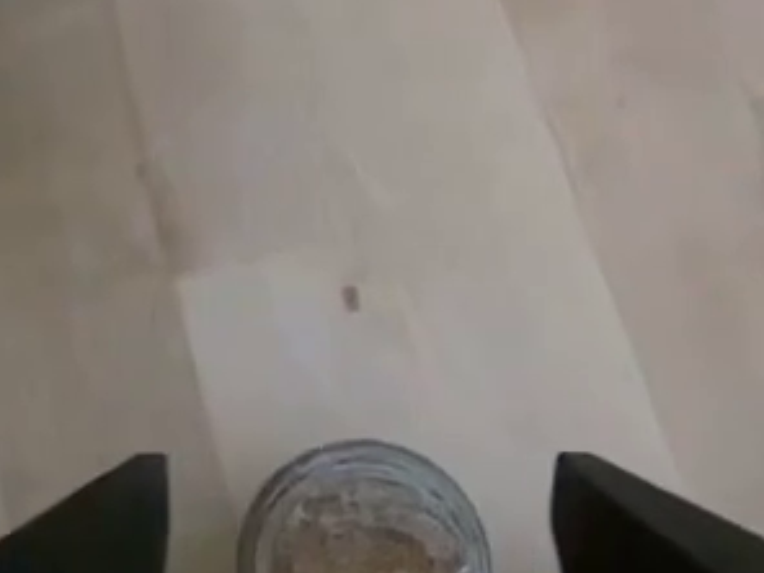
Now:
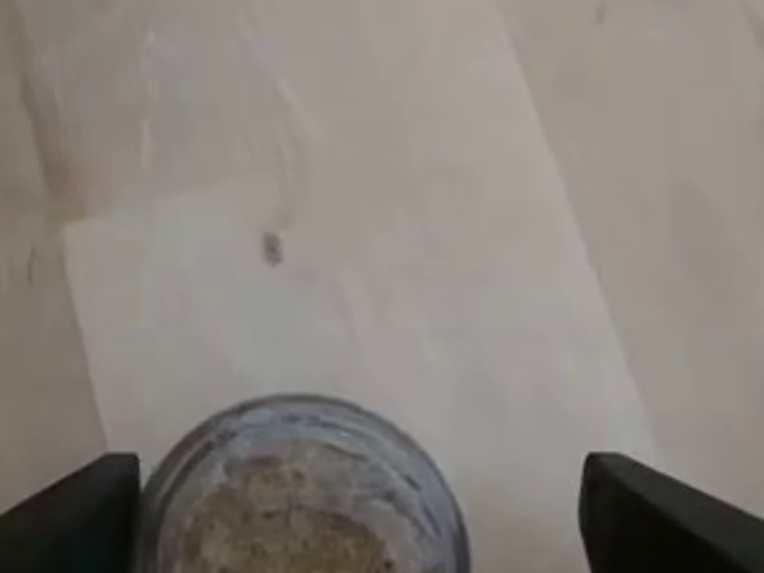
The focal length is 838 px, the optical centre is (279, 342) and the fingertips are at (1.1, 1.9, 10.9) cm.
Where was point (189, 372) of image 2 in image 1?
[286, 400]
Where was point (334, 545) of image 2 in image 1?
[390, 551]
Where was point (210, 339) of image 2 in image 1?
[302, 373]
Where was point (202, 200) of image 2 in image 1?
[291, 257]
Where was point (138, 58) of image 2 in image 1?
[232, 143]
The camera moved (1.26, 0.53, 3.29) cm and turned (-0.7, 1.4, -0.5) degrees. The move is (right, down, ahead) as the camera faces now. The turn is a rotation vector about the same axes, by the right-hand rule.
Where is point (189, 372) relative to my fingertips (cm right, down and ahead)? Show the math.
Same point in image 1: (286, 400)
Lens distortion: small
With the camera's turn undone = (286, 400) rotated by (0.7, -1.4, 0.5) degrees = (265, 390)
Parallax in x = 265 − 189 = 76 px
Pixels from centre = 265 − 279 = -14 px
Depth = (focal length × move right − pixels from centre × move ahead) / parallax = (838 × 1.26 − (-14) × 3.29) / 76 = (1055.88 − (-46.06)) / 76 = 1101.94 / 76 = 14.5 cm
Right of the camera = (x − centre x) × depth / focal length = (189 − 279) × 14.5 / 838 = -1.6 cm
Down from the camera = (y − centre y) × depth / focal length = (372 − 342) × 14.5 / 838 = 0.5 cm
From the fingertips = (right, down, depth) − fingertips = (-1.6, 0.5, 14.5) − (1.1, 1.9, 10.9) = (-2.7, -1.4, 3.6) cm
Is that point where the fingertips would close? no
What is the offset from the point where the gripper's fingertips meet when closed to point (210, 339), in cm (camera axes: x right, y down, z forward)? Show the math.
Same point in image 1: (302, 373)
Lens distortion: small
With the camera's turn undone = (302, 373) rotated by (0.7, -1.4, 0.5) degrees = (281, 363)
Parallax in x = 281 − 210 = 71 px
Pixels from centre = 281 − 279 = 2 px
Depth = (focal length × move right − pixels from centre × move ahead) / parallax = (838 × 1.26 − 2 × 3.29) / 71 = (1055.88 − 6.58) / 71 = 1049.3 / 71 = 14.8 cm
Right of the camera = (x − centre x) × depth / focal length = (210 − 279) × 14.8 / 838 = -1.2 cm
Down from the camera = (y − centre y) × depth / focal length = (339 − 342) × 14.8 / 838 = -0.1 cm
From the fingertips = (right, down, depth) − fingertips = (-1.2, -0.1, 14.8) − (1.1, 1.9, 10.9) = (-2.3, -2.0, 3.9) cm
Is that point where the fingertips would close? no
